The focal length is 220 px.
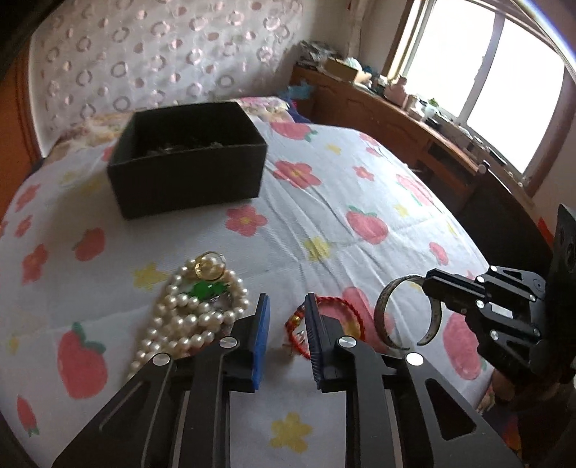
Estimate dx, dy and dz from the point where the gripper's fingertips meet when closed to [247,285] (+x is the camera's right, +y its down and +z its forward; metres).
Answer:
(-0.027, -0.007, 0.017)

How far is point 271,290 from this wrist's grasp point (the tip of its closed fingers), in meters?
0.022

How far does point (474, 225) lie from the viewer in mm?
627

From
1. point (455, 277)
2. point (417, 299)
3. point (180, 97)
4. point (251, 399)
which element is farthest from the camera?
point (180, 97)

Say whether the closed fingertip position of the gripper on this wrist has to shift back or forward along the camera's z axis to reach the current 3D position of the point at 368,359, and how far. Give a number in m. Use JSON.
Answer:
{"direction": "back", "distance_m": 0.063}

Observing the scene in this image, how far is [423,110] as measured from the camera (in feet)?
3.645

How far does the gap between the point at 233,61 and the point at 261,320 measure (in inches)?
81.90

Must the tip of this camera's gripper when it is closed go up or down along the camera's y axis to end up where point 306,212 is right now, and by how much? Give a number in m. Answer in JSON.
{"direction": "up", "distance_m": 0.065}

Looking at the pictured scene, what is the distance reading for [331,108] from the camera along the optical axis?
1.495 m

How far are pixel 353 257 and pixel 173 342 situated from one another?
5.98 inches

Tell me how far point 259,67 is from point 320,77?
0.564 meters

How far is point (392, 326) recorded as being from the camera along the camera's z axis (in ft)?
0.493

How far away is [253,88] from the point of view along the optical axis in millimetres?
1646

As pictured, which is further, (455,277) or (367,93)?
(367,93)

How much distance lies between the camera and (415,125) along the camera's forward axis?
39.16 inches

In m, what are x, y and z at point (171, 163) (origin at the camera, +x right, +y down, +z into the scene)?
(-0.083, -0.058, 0.134)

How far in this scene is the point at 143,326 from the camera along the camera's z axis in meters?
0.111

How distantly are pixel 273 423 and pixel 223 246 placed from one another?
0.416 feet

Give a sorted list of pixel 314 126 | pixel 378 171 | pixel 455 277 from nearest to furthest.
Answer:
pixel 455 277 → pixel 378 171 → pixel 314 126

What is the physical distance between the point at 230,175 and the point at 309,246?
3.40 inches

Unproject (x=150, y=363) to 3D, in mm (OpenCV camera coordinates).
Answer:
(-50, 43, 60)

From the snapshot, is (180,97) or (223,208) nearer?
(223,208)

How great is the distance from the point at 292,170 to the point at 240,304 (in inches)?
6.76

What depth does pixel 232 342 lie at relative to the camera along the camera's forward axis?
78mm

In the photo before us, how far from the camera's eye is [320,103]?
5.120 ft

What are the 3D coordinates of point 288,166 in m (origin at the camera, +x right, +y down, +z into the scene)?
(0.002, -0.093, 0.251)

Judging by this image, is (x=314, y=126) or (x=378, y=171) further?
(x=314, y=126)
